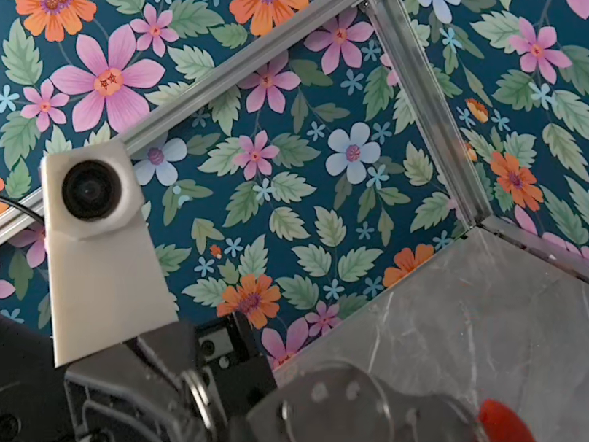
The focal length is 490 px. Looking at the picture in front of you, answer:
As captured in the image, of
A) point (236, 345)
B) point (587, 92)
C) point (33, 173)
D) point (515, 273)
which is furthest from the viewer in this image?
point (515, 273)

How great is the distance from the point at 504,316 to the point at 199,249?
1.331 ft

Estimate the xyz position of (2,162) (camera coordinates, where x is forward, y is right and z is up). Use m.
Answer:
(0.612, -0.397, 0.074)

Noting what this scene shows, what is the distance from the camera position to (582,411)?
0.527 m

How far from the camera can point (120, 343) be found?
0.173 m

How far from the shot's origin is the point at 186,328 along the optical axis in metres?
0.170

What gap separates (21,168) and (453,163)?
0.638m

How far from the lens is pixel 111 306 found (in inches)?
7.32

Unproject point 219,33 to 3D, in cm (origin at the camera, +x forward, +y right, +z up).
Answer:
(65.4, -10.3, 24.6)

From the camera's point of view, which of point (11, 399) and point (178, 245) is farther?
point (178, 245)

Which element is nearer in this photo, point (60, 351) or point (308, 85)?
point (60, 351)

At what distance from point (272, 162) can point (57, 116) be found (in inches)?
12.42

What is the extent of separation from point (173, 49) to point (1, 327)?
48.7 cm

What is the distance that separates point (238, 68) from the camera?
0.647m

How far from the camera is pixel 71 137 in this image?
2.075ft

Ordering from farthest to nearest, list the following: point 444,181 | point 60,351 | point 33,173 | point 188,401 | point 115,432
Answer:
point 444,181, point 33,173, point 60,351, point 115,432, point 188,401

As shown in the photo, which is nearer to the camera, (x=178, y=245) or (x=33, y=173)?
(x=33, y=173)

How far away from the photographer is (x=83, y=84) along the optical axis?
24.28 inches

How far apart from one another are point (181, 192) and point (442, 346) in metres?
0.389

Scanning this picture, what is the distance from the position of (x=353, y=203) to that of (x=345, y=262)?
0.092 metres

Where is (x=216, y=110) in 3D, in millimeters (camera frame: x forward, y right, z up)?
(688, -112, 151)

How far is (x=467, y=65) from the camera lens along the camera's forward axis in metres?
0.648

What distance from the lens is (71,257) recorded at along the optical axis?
0.587ft
